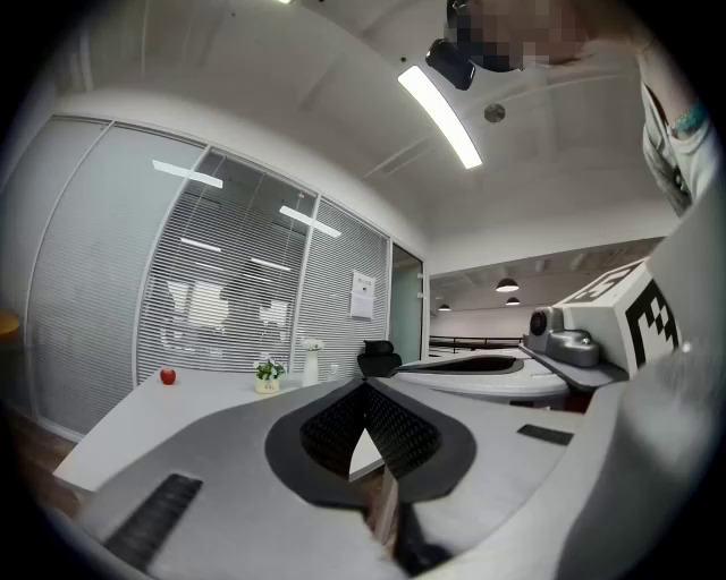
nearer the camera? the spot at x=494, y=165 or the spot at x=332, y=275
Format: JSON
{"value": "spot at x=332, y=275"}
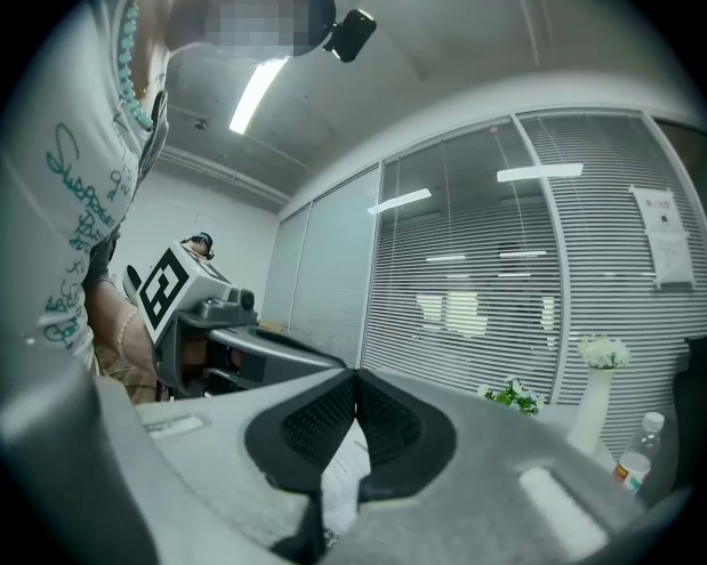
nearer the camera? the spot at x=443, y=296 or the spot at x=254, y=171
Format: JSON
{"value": "spot at x=443, y=296"}
